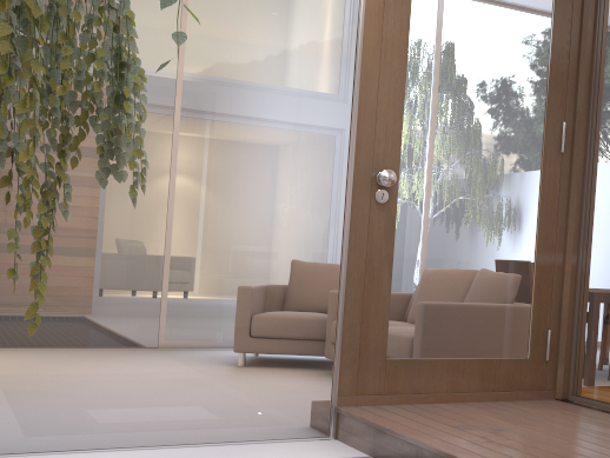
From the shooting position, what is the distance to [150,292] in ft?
13.4

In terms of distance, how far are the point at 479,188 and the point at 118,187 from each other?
1492 millimetres

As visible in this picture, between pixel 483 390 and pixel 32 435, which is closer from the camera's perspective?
pixel 32 435

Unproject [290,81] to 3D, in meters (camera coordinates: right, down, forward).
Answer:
(-0.06, -0.59, 4.24)

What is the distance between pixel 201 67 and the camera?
13.6 feet

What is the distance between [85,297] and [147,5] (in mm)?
1103

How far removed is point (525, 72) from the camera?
4568mm

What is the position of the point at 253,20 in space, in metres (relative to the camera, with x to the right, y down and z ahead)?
(-0.19, -0.82, 4.19)

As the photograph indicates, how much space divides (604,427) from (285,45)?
2.02 meters

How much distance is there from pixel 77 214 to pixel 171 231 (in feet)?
1.06

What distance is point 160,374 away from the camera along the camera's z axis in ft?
13.4

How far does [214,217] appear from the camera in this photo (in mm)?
4143

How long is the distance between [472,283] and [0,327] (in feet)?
6.03

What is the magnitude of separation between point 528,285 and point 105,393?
72.1 inches

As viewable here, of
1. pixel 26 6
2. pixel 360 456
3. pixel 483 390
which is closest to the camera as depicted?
pixel 26 6

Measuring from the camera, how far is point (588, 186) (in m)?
4.59

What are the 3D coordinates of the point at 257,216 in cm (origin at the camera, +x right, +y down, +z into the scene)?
(-17, -5, 419)

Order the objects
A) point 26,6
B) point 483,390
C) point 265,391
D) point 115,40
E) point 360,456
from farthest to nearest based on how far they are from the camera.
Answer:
point 483,390 > point 265,391 > point 360,456 > point 115,40 > point 26,6

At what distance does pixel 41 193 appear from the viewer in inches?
79.1

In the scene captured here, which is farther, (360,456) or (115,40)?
(360,456)

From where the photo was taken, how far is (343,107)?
4.30 meters

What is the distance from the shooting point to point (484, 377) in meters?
4.48

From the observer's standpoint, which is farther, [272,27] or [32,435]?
[272,27]
